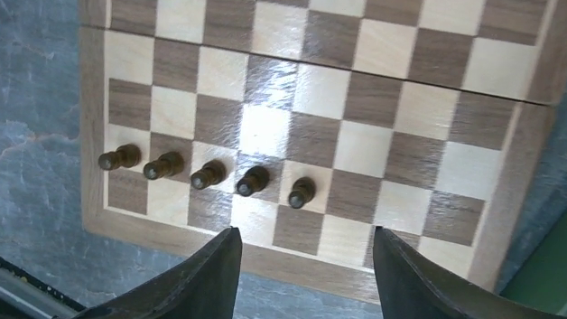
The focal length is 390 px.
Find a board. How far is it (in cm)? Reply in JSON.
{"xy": [415, 147], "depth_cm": 22.6}
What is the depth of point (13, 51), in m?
0.285
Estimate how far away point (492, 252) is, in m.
0.234
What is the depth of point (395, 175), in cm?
23.2
